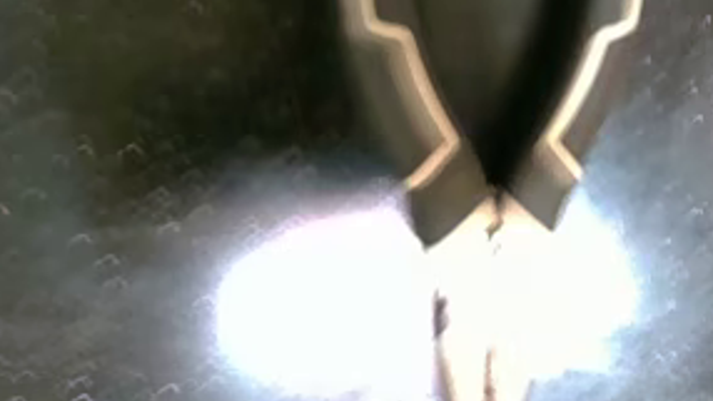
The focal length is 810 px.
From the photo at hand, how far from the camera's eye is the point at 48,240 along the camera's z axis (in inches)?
6.39

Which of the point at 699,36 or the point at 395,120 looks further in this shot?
the point at 699,36

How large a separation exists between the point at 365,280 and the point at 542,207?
4.0 cm

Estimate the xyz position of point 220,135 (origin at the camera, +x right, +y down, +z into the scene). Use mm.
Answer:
(-26, -13, 159)

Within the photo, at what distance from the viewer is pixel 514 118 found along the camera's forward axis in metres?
0.163

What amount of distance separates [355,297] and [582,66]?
0.217 ft

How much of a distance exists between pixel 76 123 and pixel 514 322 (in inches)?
3.85

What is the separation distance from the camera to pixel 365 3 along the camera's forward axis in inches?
5.39

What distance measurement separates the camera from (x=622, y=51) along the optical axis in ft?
0.494

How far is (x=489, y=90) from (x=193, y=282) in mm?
71

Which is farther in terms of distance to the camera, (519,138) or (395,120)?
(519,138)

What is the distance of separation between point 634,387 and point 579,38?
8.4cm

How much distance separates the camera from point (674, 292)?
17.7 centimetres

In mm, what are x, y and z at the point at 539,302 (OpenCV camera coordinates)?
(41, 22, 175)

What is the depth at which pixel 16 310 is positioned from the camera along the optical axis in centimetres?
16.6

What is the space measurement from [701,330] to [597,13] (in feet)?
0.266

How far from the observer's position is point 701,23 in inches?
6.35

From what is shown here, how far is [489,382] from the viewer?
0.582 ft

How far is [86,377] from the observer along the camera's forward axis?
0.171 metres

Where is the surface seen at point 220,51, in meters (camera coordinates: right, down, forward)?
(-0.025, -0.028, 0.155)

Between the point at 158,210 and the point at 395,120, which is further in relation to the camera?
the point at 158,210
